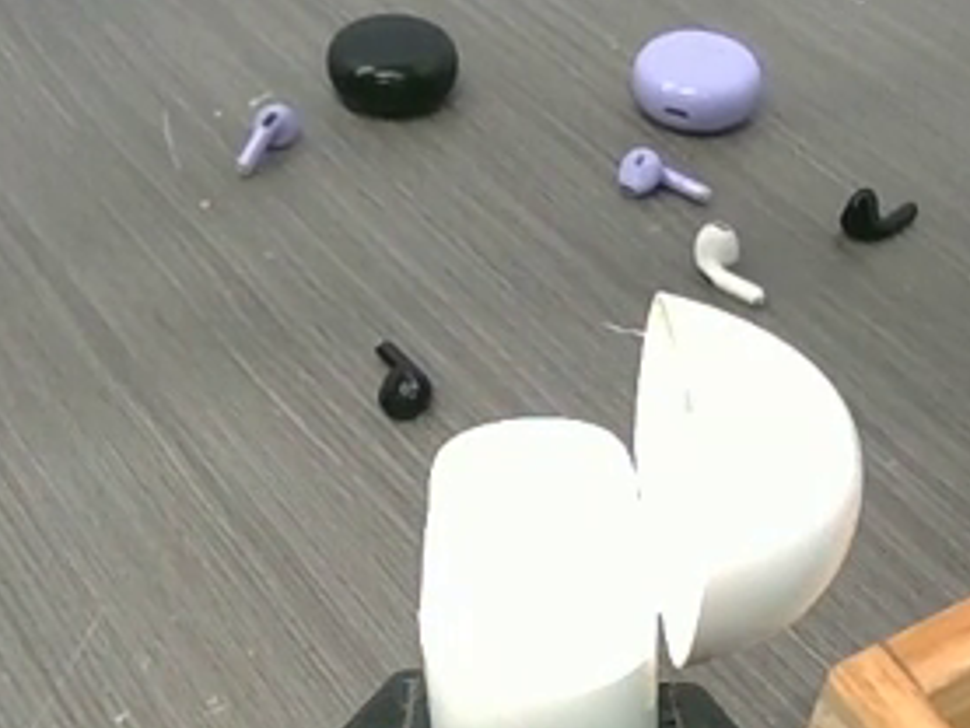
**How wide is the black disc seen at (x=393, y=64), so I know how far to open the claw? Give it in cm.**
4.7 centimetres.

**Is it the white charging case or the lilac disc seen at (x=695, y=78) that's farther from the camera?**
The lilac disc.

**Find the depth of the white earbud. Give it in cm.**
46.5 centimetres.

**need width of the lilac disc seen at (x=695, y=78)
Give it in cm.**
4.9 centimetres.

